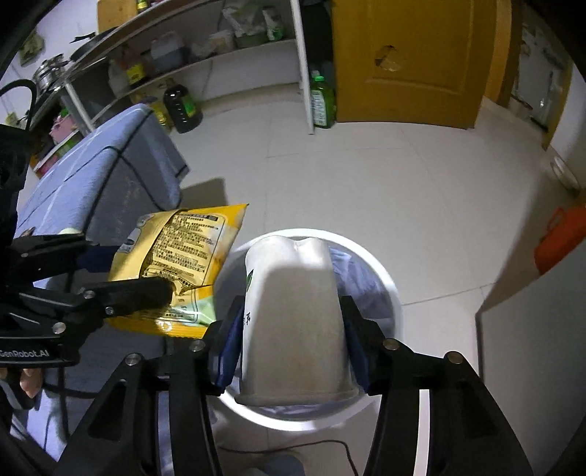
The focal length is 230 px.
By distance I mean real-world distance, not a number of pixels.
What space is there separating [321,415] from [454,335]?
1.416ft

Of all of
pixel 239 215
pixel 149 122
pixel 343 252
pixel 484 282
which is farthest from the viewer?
pixel 484 282

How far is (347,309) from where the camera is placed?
0.098m

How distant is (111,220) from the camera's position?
21.2 cm

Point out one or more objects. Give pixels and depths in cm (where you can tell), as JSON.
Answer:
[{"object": "yellow door", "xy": [410, 62]}, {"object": "blue-clothed table", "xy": [92, 172]}, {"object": "crushed white paper cup", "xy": [297, 315], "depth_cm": 8.8}, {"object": "orange container", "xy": [560, 238]}]

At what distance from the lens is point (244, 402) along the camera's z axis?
68 mm

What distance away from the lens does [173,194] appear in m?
0.386

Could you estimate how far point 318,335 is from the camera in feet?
0.275

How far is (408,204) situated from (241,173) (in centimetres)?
57.7

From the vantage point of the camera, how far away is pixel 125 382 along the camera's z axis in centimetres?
4.8

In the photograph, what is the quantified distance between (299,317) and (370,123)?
1.044m

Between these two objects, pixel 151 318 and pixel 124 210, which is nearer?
pixel 151 318

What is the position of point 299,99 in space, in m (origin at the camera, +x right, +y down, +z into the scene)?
(0.040, -0.817, 1.063)

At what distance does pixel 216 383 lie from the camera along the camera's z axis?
0.063 meters

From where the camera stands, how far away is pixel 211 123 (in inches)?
41.30

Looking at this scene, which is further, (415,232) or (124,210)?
(415,232)

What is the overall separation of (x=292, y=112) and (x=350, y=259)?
97.6 centimetres

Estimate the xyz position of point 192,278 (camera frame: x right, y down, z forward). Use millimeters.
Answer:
(-56, 18, 119)
